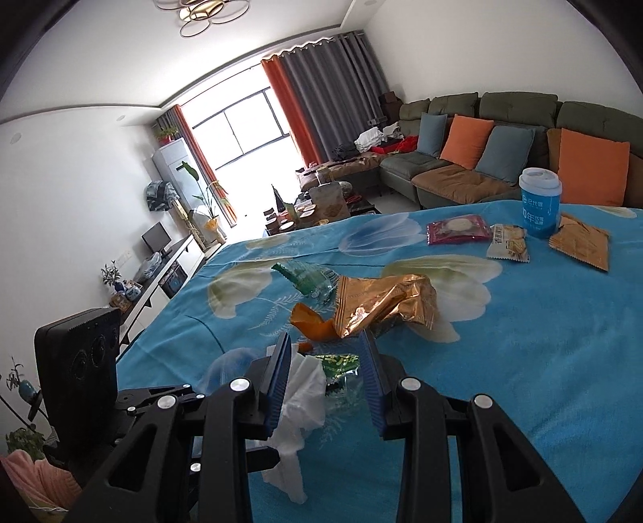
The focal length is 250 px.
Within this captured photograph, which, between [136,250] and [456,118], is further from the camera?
[136,250]

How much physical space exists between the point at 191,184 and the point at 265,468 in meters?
3.681

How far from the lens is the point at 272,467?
0.115m

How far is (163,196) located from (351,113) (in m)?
2.906

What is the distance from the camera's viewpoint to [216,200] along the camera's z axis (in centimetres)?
337.5

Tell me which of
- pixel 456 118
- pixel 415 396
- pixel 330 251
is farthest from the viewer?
pixel 456 118

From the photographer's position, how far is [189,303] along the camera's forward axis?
0.405 meters

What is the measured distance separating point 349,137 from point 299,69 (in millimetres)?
1339

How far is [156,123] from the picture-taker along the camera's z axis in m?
2.685

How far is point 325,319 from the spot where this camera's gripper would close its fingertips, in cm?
12.3

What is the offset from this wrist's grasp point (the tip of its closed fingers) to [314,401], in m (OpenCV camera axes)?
(-0.007, 0.035, 0.003)

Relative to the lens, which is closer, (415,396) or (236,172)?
(415,396)

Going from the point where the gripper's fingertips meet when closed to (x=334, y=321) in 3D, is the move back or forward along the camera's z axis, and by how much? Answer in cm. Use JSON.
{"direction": "forward", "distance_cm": 7.0}

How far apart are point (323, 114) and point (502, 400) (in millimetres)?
3860

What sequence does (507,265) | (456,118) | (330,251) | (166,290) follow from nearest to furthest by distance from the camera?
1. (507,265)
2. (330,251)
3. (456,118)
4. (166,290)

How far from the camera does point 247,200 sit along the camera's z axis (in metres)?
3.908

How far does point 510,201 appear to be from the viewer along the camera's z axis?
10.86 inches

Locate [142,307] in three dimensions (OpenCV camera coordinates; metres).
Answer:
(-1.521, 0.236, 1.653)

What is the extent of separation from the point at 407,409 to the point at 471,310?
158mm

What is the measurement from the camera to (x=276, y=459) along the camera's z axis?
11.5cm

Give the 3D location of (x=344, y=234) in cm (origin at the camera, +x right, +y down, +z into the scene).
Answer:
(3.2, -7.0, 38.5)

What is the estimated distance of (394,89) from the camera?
8.898ft

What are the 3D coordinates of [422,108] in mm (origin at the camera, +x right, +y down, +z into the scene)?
(1019, -1745, 1948)

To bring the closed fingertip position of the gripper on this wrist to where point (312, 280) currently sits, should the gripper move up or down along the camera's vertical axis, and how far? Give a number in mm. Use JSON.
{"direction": "up", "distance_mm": 35}

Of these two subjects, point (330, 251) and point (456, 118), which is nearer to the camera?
point (330, 251)

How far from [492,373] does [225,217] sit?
3.920 m

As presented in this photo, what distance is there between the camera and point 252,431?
2.56 inches
